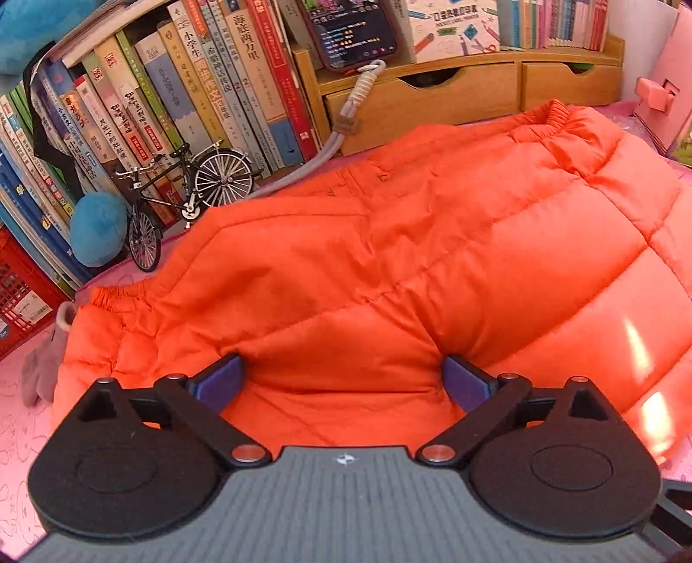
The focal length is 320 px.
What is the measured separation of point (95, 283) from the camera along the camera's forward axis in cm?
29.4

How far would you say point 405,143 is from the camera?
0.743 ft

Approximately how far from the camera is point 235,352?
0.407ft

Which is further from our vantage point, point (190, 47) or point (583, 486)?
point (190, 47)

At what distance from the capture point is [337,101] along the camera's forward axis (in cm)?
26.4

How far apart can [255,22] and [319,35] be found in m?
0.061

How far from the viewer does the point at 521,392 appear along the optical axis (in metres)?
0.079

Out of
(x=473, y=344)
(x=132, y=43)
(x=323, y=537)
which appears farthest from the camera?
(x=132, y=43)

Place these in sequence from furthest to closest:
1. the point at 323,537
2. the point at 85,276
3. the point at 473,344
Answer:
1. the point at 85,276
2. the point at 473,344
3. the point at 323,537

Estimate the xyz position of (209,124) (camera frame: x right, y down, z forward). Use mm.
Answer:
(-141, -162, 287)

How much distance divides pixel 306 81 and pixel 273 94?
0.045 metres

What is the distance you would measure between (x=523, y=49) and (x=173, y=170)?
42.4 cm

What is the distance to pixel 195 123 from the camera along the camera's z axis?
0.286 meters

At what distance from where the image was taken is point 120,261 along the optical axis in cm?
30.2

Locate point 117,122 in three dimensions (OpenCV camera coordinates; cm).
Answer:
(-22.7, -15.8, 23.4)

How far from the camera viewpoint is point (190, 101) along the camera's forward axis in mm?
269

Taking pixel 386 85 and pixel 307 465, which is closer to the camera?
pixel 307 465

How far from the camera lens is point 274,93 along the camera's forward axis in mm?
276

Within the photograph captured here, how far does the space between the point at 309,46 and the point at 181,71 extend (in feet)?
0.418

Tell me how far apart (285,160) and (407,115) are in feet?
0.462

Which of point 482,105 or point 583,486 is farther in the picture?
point 482,105

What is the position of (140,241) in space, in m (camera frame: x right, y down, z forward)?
(-0.209, -0.040, 0.282)

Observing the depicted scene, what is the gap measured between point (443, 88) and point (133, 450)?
35.6 centimetres
